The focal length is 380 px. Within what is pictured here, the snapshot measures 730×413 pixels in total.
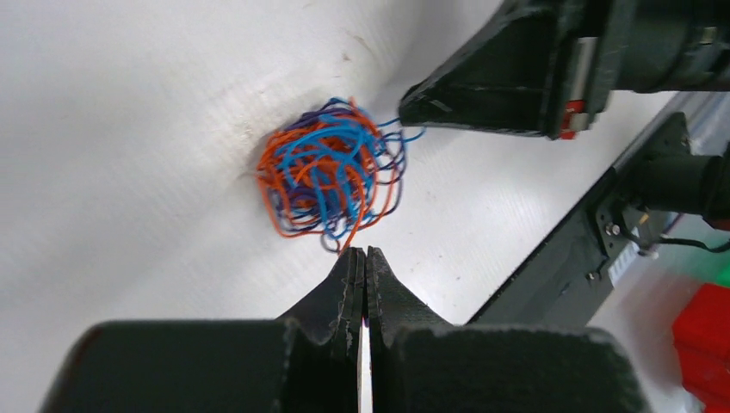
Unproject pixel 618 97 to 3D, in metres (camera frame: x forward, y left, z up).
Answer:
(0.380, -0.258, 0.115)

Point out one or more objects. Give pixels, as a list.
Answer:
- cable ball (331, 176)

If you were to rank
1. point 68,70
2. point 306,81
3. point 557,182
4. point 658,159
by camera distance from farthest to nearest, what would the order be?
1. point 658,159
2. point 557,182
3. point 306,81
4. point 68,70

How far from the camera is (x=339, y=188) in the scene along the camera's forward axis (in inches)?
8.07

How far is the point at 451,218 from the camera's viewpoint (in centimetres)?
30.0

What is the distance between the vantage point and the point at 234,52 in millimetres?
208

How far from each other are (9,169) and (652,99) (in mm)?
554

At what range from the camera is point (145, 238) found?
7.90 inches

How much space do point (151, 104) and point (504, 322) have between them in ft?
1.084

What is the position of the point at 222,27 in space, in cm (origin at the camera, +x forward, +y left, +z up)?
(20.3, 8.2, 10.0)

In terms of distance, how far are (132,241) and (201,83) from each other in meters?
0.094

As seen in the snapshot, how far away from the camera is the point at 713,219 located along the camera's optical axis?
0.356 metres

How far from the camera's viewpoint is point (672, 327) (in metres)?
0.526

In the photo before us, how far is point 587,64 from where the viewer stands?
17.8 cm

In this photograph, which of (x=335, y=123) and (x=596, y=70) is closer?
(x=596, y=70)

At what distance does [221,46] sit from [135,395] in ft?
0.702

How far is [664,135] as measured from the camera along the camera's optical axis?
423 millimetres

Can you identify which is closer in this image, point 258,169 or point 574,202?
point 258,169
